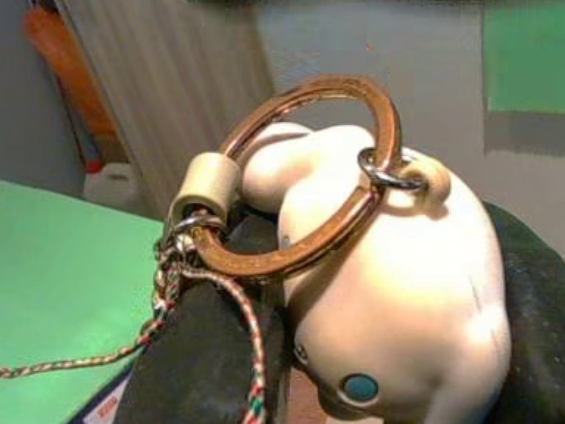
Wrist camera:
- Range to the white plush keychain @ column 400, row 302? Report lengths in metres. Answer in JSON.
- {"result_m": 0.063}
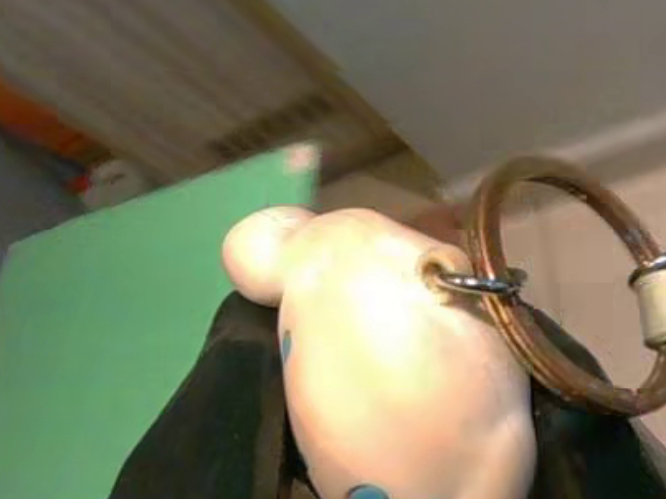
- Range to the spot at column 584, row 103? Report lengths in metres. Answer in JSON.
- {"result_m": 0.856}
